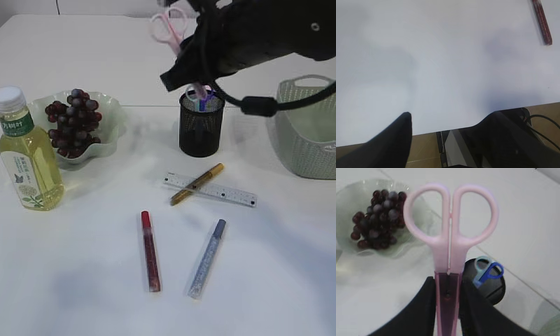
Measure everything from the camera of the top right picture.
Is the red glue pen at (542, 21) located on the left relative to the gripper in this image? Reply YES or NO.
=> NO.
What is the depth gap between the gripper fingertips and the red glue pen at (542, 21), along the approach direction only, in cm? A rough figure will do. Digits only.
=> 28
